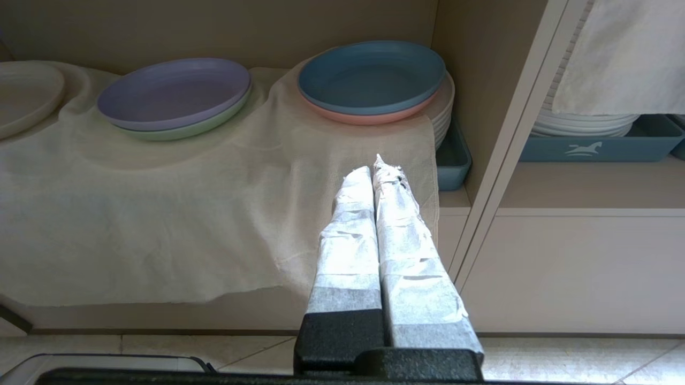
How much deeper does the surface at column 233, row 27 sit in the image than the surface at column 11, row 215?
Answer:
Approx. 0.185 metres.
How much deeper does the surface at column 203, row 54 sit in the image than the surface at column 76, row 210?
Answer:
Approx. 0.235 metres.
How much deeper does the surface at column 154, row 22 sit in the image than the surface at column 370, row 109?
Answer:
Approx. 0.211 metres.
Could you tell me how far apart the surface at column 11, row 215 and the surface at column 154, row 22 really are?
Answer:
Approx. 0.382 metres.
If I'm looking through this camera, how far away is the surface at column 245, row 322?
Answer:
Approx. 0.664 metres.
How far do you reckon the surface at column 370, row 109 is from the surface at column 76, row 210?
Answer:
Approx. 0.369 metres.
